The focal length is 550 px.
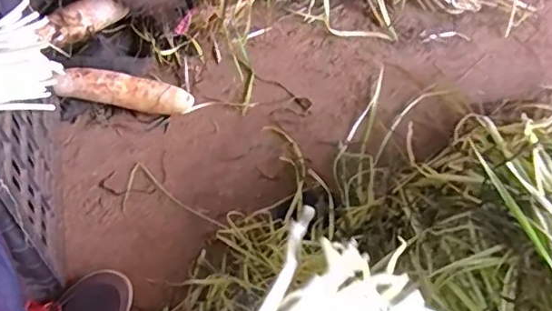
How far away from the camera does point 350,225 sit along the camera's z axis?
31.41 inches

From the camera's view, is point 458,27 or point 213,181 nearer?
point 213,181

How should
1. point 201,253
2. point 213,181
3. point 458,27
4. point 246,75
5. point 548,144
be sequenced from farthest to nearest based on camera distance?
point 458,27, point 246,75, point 213,181, point 201,253, point 548,144

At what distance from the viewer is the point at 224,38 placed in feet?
3.12

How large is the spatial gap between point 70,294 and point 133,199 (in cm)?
18.3

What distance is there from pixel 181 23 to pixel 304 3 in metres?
0.25

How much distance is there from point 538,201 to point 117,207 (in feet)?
1.76

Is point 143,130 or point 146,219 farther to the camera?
point 143,130

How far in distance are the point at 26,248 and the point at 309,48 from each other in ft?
2.11

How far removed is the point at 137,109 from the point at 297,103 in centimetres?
26.9

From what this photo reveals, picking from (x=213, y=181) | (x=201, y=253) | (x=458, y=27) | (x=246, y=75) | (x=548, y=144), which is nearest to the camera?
(x=548, y=144)

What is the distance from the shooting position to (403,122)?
937 mm

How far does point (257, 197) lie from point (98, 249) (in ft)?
0.82

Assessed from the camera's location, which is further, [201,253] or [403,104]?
[403,104]

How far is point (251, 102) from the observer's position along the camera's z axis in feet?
3.07

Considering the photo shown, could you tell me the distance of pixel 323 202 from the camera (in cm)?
82.9

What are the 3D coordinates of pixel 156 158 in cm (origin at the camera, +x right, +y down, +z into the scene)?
(-19.0, 0.5, 84.8)

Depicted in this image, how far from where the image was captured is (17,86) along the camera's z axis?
1.712ft

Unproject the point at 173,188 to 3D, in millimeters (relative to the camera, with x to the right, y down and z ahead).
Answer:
(-157, 51, 822)

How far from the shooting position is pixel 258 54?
1.01 meters

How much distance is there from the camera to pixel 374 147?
0.90 metres

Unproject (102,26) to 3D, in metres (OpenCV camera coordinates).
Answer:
(-0.308, -0.227, 0.942)

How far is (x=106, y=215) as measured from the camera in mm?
781
